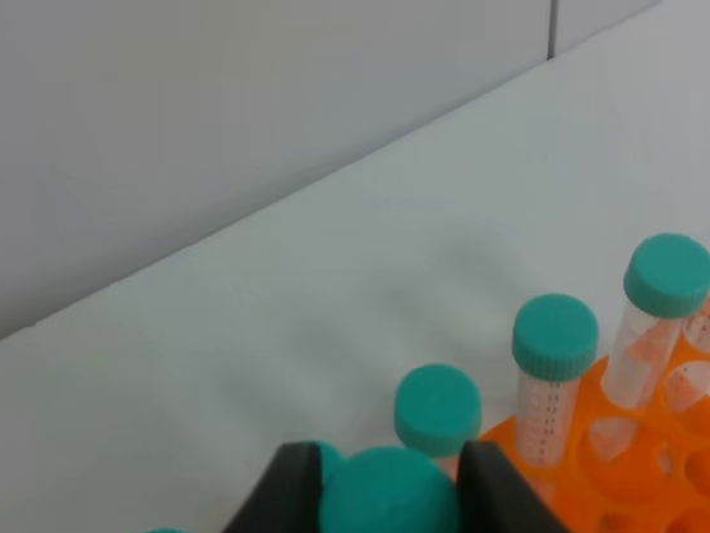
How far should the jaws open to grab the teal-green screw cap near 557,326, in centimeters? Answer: Approx. 2.1 cm.
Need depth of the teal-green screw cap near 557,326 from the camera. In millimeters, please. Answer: Approx. 198 mm.
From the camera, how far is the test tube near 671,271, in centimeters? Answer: Approx. 20.5 cm.
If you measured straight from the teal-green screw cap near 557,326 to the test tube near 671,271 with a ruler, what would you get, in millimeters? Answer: Approx. 35 mm.
